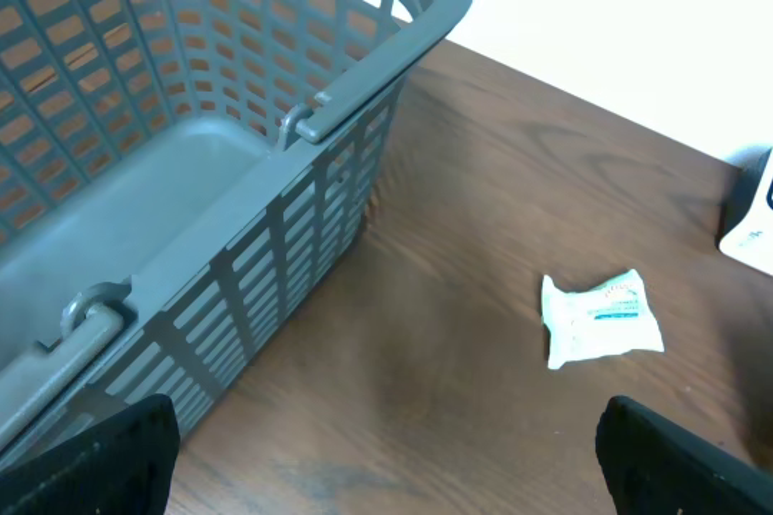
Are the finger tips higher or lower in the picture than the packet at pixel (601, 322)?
Lower
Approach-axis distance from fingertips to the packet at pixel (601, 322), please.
Roughly 29.0 centimetres
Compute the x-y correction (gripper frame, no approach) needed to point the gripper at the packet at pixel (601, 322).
Right 20.2 centimetres, then down 17.1 centimetres
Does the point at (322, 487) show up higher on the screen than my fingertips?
No
